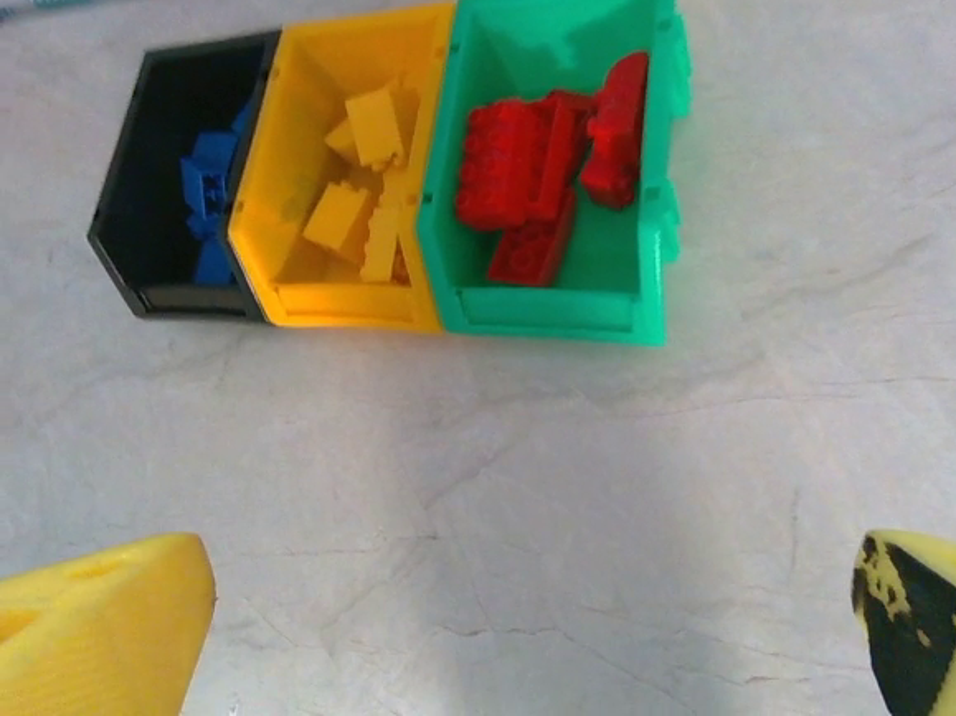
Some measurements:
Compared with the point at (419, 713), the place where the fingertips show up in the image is higher.
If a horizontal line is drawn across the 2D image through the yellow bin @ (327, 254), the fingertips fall below it.
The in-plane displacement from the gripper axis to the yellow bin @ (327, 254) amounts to 13.2 cm left and 7.8 cm down.
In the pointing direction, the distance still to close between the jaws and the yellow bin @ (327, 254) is 33.9 cm.
